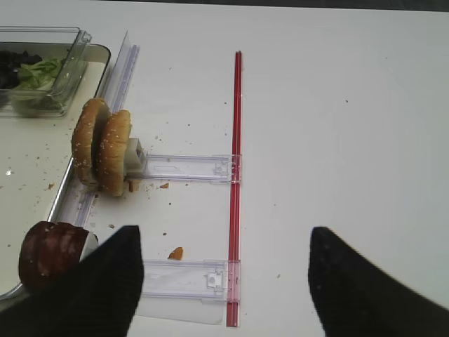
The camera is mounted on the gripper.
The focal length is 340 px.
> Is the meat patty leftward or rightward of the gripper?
Left.
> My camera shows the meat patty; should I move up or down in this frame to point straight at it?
Down.
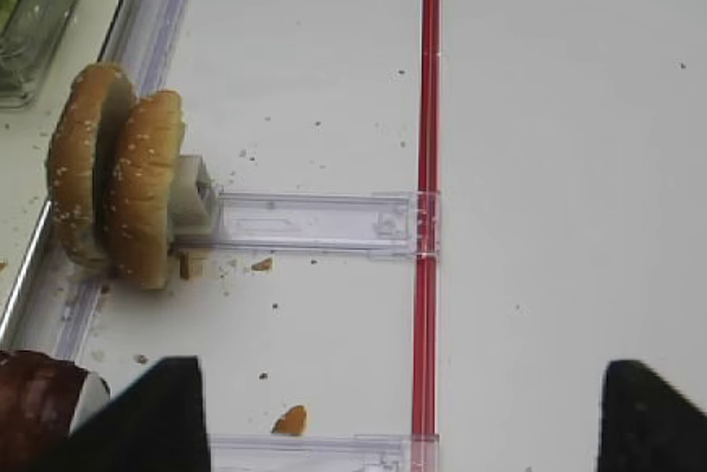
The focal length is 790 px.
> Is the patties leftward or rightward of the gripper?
Left.
